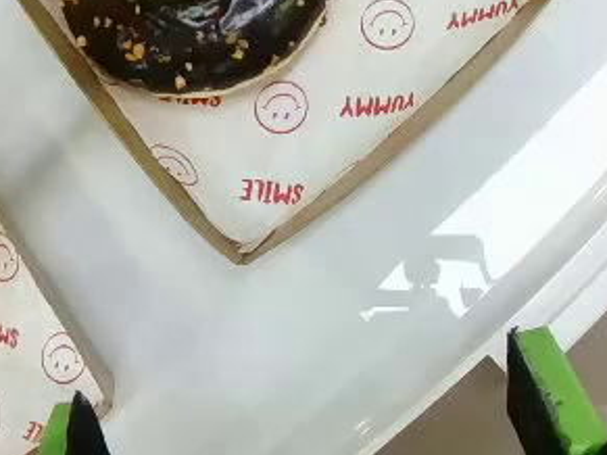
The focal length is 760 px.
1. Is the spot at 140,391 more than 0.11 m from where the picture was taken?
yep
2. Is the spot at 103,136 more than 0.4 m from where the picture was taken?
nope
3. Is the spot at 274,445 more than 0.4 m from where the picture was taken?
nope
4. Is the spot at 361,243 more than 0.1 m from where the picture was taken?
yep
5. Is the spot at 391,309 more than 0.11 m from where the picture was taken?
yep
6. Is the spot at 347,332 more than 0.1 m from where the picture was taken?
yep
